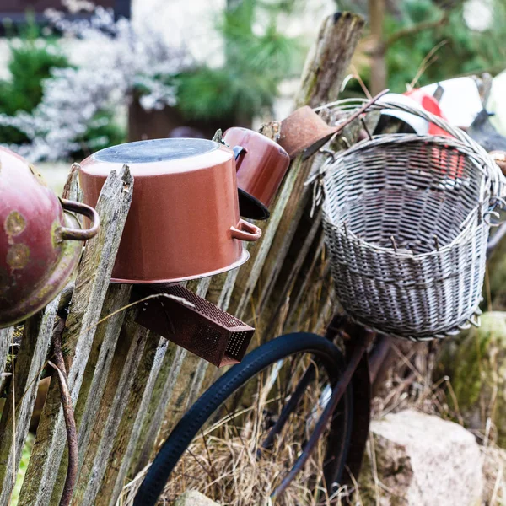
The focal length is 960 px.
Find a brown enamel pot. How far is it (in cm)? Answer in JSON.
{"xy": [174, 209], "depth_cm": 143.3}
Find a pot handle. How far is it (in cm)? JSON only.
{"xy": [84, 212], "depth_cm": 132.7}
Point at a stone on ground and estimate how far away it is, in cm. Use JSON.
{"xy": [421, 463], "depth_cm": 246.9}
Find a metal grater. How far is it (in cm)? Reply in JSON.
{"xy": [195, 325], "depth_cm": 151.5}
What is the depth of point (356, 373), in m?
2.35
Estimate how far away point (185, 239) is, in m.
1.45
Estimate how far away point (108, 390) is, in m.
1.66
